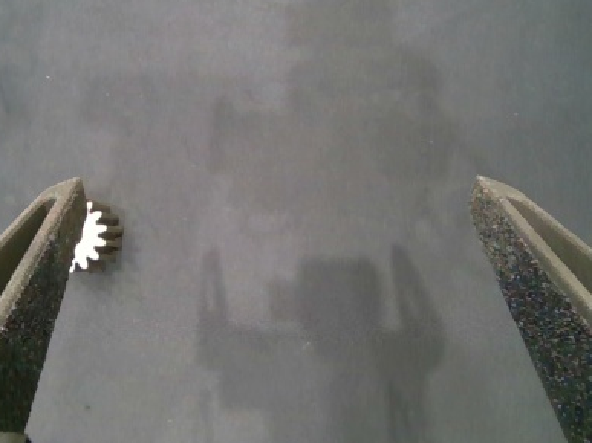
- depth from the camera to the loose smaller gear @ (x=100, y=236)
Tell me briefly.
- It's about 25.9cm away.
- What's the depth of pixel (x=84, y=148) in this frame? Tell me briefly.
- Its depth is about 28.6cm.
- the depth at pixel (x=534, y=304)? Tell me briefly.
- I'd estimate 10.4cm.
